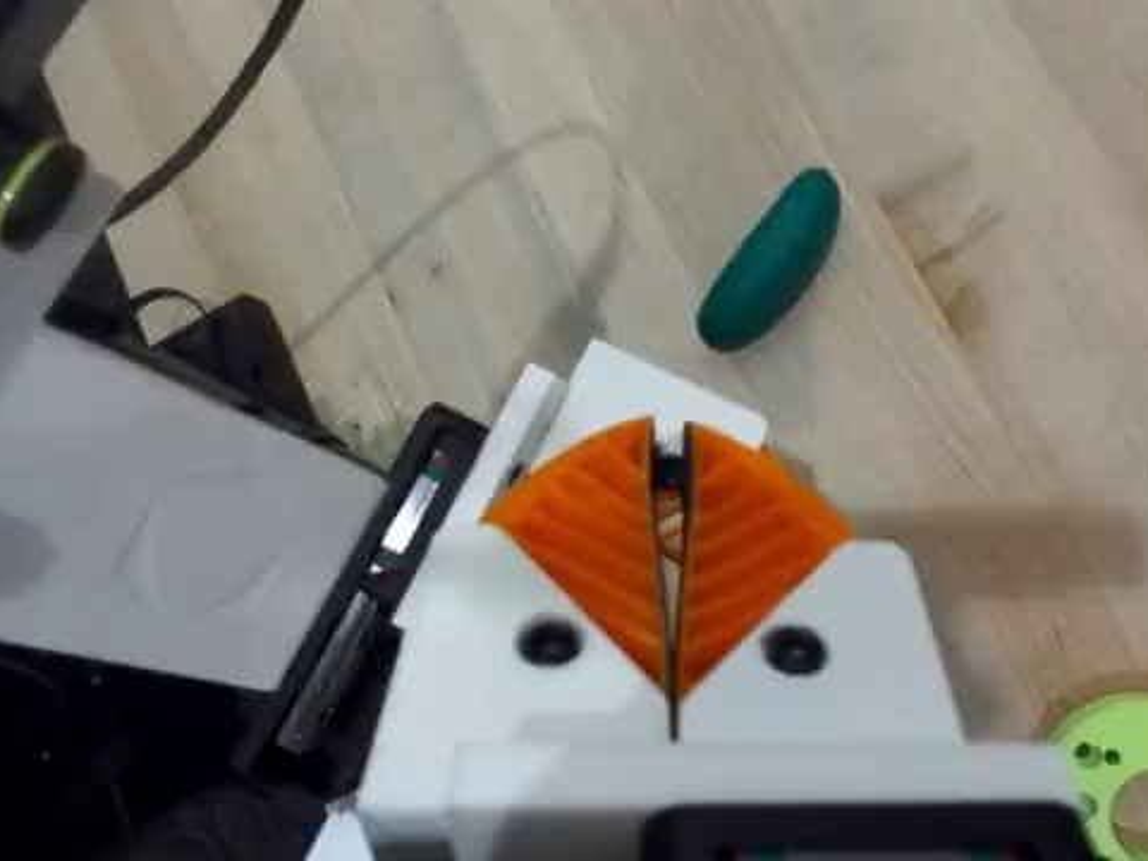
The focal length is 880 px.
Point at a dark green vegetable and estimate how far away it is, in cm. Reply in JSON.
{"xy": [771, 271], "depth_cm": 37.0}
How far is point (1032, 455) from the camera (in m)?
0.373
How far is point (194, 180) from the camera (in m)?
0.463
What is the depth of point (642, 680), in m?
0.109
